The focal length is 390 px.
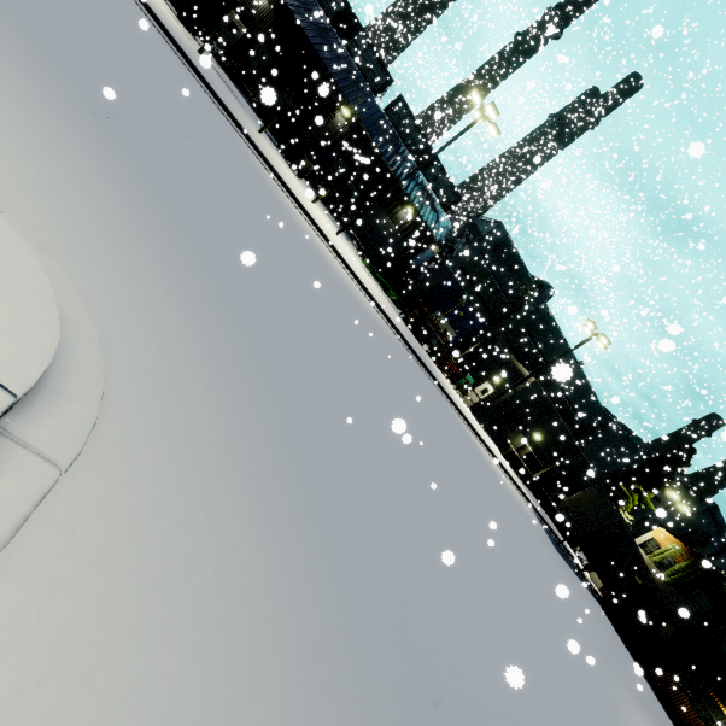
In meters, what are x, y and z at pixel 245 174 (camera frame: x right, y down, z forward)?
(-3.46, -5.59, 11.48)

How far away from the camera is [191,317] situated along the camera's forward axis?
13.7ft

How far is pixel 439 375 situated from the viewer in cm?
2373

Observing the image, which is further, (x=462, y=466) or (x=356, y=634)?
(x=462, y=466)

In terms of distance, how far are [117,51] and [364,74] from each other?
3225 cm

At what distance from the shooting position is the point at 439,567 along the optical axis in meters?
5.85

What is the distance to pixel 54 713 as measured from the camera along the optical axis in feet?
5.08

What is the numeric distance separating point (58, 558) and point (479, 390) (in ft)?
98.3

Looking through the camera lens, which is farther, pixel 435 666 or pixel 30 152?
pixel 435 666

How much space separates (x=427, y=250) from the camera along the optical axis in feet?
121

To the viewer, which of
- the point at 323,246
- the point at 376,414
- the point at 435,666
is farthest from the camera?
the point at 323,246

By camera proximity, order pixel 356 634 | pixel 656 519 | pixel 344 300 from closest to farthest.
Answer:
pixel 356 634 < pixel 344 300 < pixel 656 519

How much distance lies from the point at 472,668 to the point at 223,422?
432 centimetres

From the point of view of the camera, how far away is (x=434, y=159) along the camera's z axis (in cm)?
3669

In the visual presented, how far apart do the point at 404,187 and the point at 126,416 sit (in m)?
30.5

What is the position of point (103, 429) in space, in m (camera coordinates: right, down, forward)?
(-1.65, 0.42, 2.48)

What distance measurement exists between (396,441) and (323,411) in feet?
9.07

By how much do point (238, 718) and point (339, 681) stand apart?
3.24 feet

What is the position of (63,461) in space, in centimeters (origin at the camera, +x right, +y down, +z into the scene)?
(-159, 52, 208)

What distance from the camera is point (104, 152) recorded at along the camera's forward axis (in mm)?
4749

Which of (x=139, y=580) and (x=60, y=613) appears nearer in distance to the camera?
(x=60, y=613)

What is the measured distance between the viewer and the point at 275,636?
262 centimetres

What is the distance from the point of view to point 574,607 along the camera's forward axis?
1531cm
